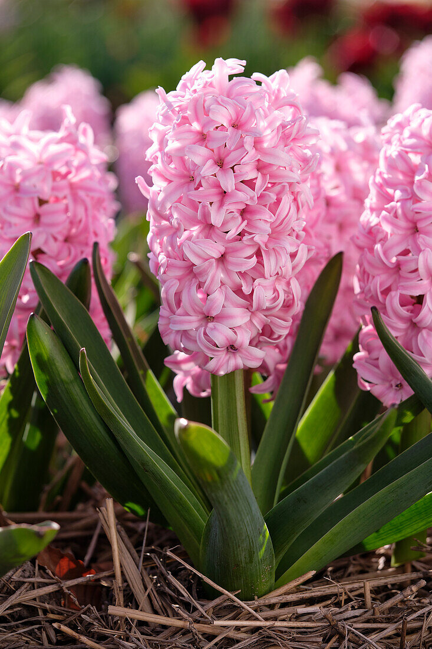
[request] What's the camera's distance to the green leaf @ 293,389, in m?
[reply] I'd estimate 0.442 m.
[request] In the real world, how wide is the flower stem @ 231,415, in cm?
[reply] Something like 1.4 cm.
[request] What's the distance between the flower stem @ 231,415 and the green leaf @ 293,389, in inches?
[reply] 1.8 in or so.
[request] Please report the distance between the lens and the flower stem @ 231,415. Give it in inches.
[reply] Its depth is about 16.1 in.
